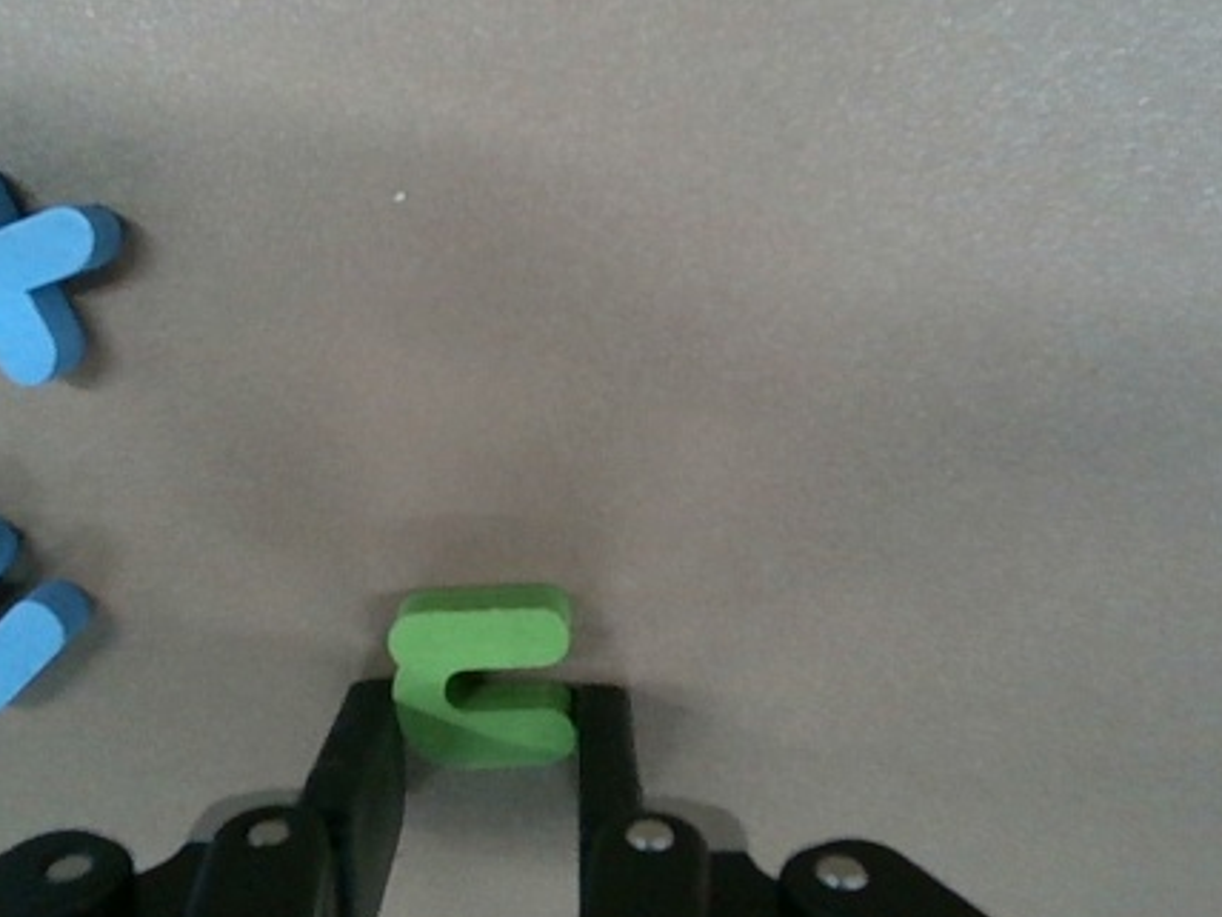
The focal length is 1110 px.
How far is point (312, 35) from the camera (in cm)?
13.9
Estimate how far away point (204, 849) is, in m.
0.125
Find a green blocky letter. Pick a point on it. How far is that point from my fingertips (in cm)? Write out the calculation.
Where the fingertips would meet: at (485, 790), depth ≈ 16.4 cm
Green blocky letter: at (466, 718), depth ≈ 15.0 cm
Ahead = object depth - fingertip depth = 15.0 - 16.4 = -1.4 cm
Right of the fingertips ≈ -0.2 cm
Down from the fingertips ≈ -1.5 cm
Total distance = √(ahead² + right² + down²) = √((-1.4)² + (-0.2)² + (-1.5)²) = 2.1 cm
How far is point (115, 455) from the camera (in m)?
0.151
